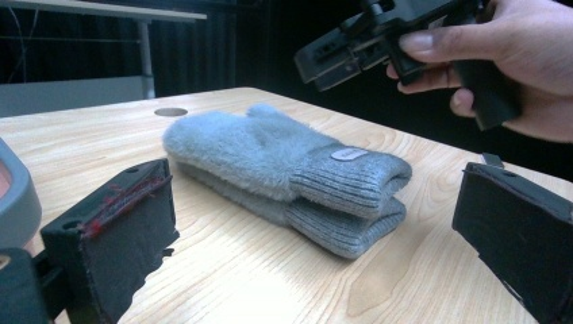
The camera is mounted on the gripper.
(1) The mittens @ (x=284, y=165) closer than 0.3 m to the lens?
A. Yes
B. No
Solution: A
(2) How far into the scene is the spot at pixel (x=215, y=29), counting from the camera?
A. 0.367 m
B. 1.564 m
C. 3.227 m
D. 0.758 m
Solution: B
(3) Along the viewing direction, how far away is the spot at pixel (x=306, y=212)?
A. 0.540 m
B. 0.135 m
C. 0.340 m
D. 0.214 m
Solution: D
